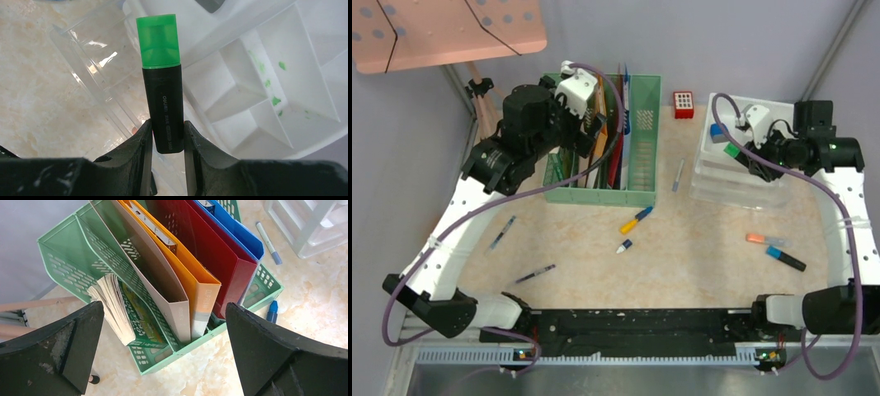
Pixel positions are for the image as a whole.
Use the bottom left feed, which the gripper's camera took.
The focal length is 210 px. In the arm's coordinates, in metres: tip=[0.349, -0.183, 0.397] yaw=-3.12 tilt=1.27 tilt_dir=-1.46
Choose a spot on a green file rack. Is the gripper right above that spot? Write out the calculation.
Green file rack: at (63, 245)
Spot straight below the gripper: (212, 348)
Offset right in the image ≈ -0.236 m
Offset up in the image ≈ 0.171 m
Image right, in the arm's axes = (cos(yaw), sin(yaw)) = (cos(-3.12), sin(-3.12)) = (-1.000, -0.022)
Image up, in the arm's axes = (-sin(yaw), cos(yaw)) = (0.022, -1.000)
Move = offset right × image right + offset up × image up = -0.236 × (-1.000, -0.022) + 0.171 × (0.022, -1.000) = (0.240, -0.166) m
Goal = tip + move = (0.349, -0.183) + (0.240, -0.166) = (0.589, -0.349) m
Length of the move = √(0.240² + (-0.166)²) = 0.292 m
Lined up (within 0.02 m)? 0.292 ≥ 0.02, so no
